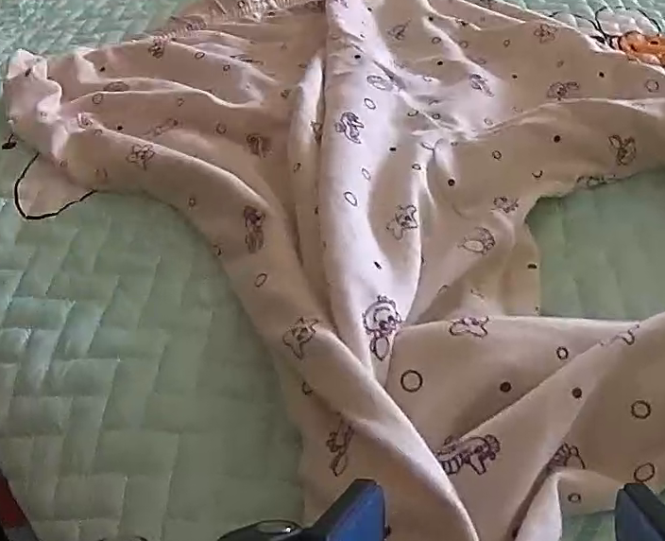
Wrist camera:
depth reading for the spot at column 575, row 390	21.0 centimeters
the spot at column 380, row 147 camera range	31.9 centimeters
measured depth of the spot at column 70, row 217	33.9 centimeters
straight-line distance the spot at column 589, row 73 to the spot at column 380, row 147	15.6 centimeters
measured depth of the spot at column 442, row 72	40.4 centimeters
the spot at column 446, row 320 vs the spot at column 565, row 415 closest	the spot at column 565, row 415
camera depth of the spot at column 589, row 73	38.6 centimeters
